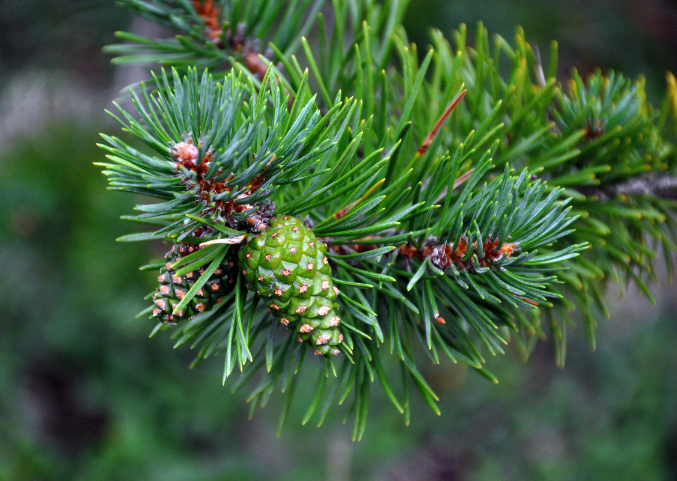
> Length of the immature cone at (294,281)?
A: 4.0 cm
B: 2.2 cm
A
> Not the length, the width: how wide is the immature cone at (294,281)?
2.1 cm.
